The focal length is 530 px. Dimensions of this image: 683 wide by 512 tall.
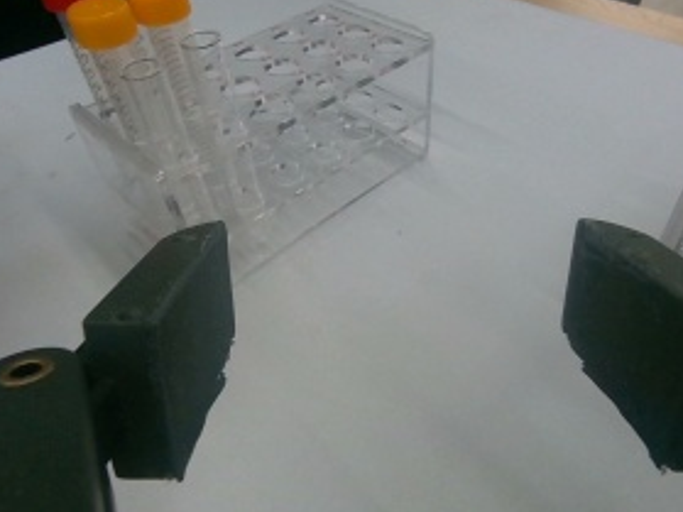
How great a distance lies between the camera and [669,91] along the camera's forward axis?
341mm

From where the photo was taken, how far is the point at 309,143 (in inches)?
10.53

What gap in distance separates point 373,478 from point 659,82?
1.076 feet

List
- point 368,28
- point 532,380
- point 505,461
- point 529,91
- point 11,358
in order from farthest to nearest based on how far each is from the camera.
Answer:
point 529,91 → point 368,28 → point 532,380 → point 505,461 → point 11,358

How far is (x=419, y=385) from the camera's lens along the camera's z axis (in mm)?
210

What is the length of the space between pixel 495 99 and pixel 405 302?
7.22 inches

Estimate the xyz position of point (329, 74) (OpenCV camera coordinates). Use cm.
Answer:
(-0.5, -8.4, 24.9)

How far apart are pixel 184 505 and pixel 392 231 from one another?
154 mm

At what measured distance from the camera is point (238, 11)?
483 millimetres

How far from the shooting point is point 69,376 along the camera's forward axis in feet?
0.22

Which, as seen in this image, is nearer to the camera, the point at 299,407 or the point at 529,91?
the point at 299,407

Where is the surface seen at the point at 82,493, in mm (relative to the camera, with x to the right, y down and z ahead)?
(-25, 23, 51)

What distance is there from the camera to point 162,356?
0.07m

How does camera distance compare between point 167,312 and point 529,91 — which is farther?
point 529,91

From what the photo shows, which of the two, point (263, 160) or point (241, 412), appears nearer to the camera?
point (241, 412)

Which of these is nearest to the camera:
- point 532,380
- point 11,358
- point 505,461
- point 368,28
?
point 11,358

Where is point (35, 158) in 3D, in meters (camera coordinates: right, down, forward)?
(-0.194, -0.062, 0.345)

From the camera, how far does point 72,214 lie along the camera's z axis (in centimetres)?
30.3

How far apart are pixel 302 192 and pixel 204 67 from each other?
75mm

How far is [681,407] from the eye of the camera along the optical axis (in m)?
0.07

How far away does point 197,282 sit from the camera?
3.37 inches

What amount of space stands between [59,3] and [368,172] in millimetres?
165

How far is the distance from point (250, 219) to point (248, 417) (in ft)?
0.29
